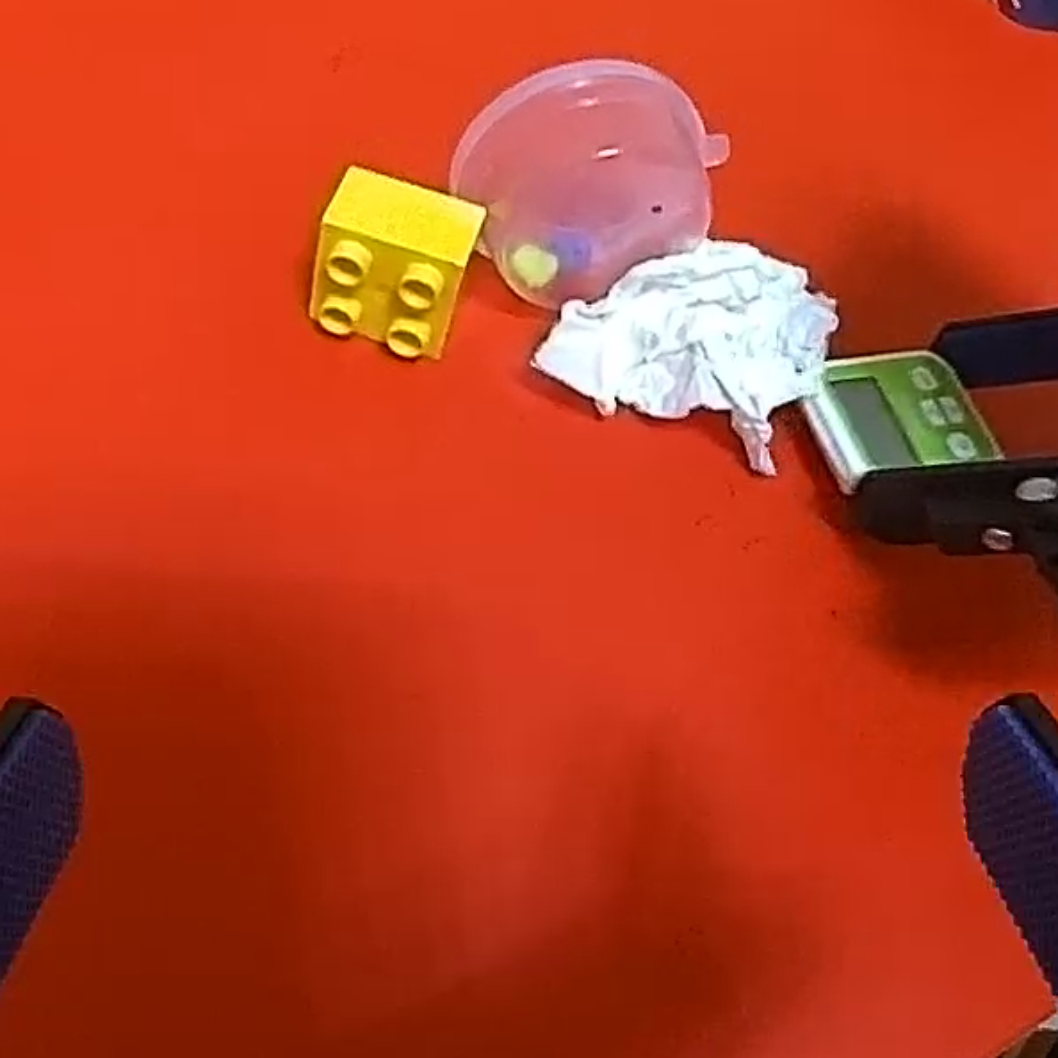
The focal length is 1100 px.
Drawing a vertical line through the white tissue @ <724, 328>, how many of the yellow toy brick @ <398, 248> and the white tissue lie strictly to its right in the picture: none or one?
Answer:
none
Dragging a cursor across the photo from the left edge to the right edge, which would it pass first, the yellow toy brick @ <398, 248> or the white tissue?
Answer:
the yellow toy brick
